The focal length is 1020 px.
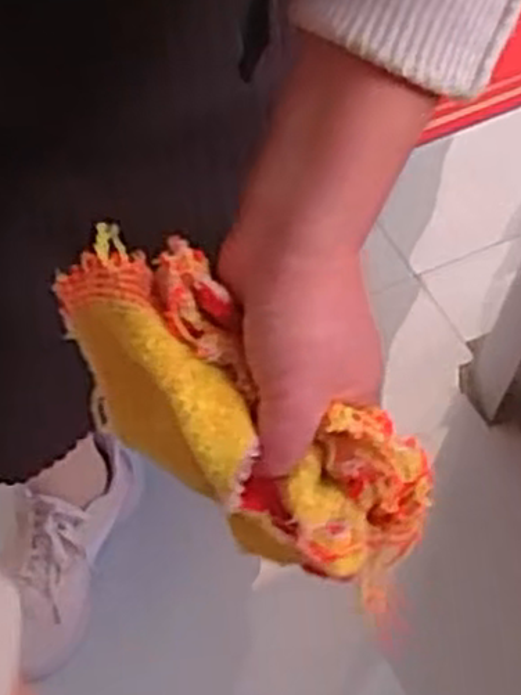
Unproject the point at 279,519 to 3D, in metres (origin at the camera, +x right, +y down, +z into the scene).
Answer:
(0.008, 0.074, 0.433)

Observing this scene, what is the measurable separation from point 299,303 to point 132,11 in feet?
0.879

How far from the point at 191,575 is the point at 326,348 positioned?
0.781m

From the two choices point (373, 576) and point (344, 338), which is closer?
point (344, 338)

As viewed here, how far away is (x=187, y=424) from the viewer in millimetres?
417

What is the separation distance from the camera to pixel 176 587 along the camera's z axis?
112.0cm

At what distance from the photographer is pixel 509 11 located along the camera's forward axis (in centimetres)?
37.7

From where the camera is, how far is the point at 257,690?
6.758 feet

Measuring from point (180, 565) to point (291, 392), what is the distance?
0.760 m

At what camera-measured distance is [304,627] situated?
2.159 meters

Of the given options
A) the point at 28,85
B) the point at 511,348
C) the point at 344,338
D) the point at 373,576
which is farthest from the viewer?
the point at 511,348

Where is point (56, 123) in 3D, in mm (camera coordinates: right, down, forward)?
(-117, -127, 592)

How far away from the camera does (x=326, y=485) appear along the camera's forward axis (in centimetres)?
43.4

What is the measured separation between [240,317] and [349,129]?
0.092 m

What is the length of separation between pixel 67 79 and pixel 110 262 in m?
0.192

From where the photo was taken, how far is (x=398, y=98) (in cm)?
38.9

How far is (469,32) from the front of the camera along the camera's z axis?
375 mm

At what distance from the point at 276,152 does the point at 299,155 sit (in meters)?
0.013

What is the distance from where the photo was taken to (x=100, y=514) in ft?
3.215

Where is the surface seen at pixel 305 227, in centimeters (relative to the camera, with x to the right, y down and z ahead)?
(1.7, -4.6, 40.1)

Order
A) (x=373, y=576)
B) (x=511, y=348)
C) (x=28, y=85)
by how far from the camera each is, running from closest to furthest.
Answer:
(x=373, y=576) < (x=28, y=85) < (x=511, y=348)

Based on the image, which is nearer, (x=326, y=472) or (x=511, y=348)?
(x=326, y=472)
